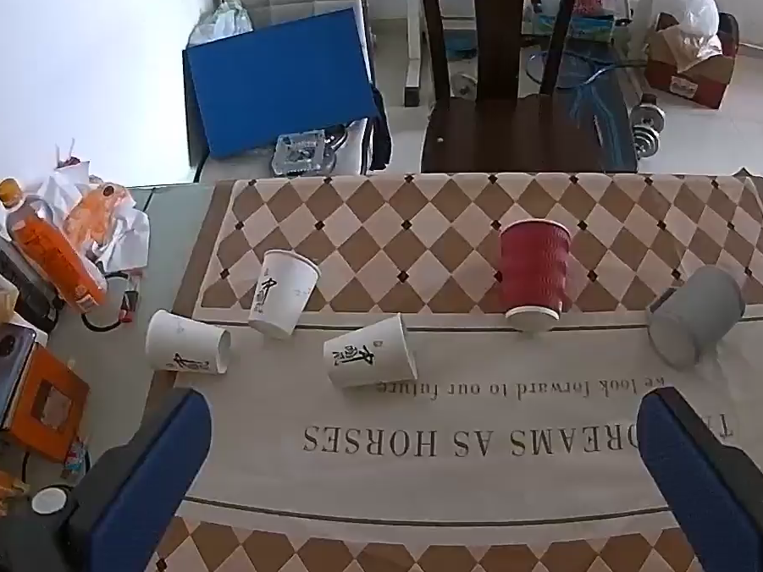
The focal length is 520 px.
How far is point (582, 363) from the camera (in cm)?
57.0
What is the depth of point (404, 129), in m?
1.974
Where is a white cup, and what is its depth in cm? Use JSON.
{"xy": [287, 281], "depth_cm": 58.9}
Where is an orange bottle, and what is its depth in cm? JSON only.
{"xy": [33, 232], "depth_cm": 50.4}
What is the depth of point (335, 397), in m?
0.560
